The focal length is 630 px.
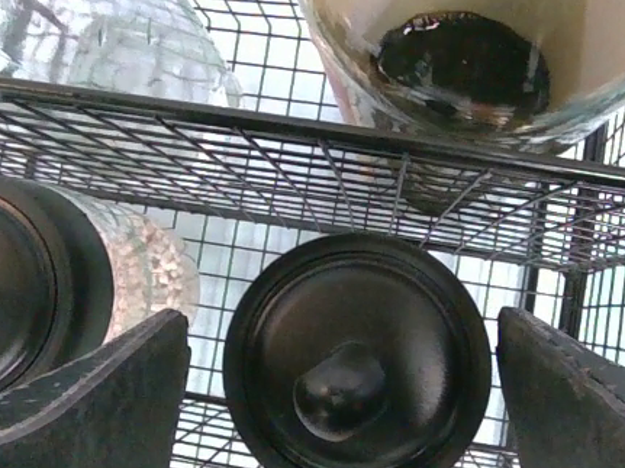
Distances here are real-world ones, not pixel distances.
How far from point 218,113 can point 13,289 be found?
83mm

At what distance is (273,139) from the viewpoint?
99 millimetres

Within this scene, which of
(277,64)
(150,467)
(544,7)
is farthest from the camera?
(277,64)

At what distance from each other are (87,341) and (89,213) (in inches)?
1.50

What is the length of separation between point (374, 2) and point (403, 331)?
0.230ft

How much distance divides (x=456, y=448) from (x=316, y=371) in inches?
1.79

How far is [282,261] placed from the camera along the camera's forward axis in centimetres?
14.4

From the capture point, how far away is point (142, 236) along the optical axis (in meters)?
0.220

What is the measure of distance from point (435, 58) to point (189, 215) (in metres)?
0.198

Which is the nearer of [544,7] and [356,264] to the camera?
[544,7]

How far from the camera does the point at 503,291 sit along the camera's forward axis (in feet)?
0.887

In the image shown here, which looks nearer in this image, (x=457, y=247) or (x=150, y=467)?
(x=150, y=467)

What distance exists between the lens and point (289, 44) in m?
0.290

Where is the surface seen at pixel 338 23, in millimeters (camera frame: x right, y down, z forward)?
(4, -33, 99)

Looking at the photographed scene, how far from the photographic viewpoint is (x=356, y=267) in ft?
0.459

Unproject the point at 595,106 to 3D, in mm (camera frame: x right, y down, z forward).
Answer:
(46, -21, 99)

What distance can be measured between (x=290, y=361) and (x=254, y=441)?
2.0 centimetres

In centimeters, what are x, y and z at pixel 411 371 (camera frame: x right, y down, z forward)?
(2.2, 3.0, 13.4)

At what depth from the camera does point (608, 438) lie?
0.086 metres

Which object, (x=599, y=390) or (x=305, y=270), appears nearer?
(x=599, y=390)

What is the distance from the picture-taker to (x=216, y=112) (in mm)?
97

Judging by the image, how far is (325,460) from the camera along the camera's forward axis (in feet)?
0.448

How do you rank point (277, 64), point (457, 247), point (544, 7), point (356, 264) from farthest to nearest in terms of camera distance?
point (277, 64), point (457, 247), point (356, 264), point (544, 7)
